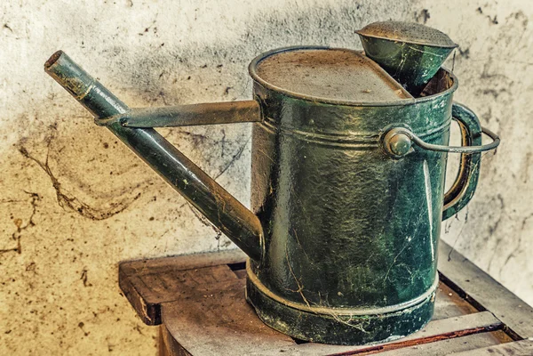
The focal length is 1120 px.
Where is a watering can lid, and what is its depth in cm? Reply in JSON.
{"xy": [326, 76], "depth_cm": 124.5}
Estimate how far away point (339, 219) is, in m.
1.226
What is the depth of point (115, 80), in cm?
137.0
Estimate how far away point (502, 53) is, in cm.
155.5
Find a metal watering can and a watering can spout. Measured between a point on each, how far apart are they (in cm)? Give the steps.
Metal watering can: at (322, 186), depth ≈ 121.8 cm
Watering can spout: at (167, 152), depth ≈ 124.5 cm
Gap in the image plane ≈ 17.4 cm
Depth gap = 124.5 - 121.8 = 2.7 cm
Distance = √(gap in the image plane² + depth gap²) = √(17.4² + 2.7²) = 17.6 cm
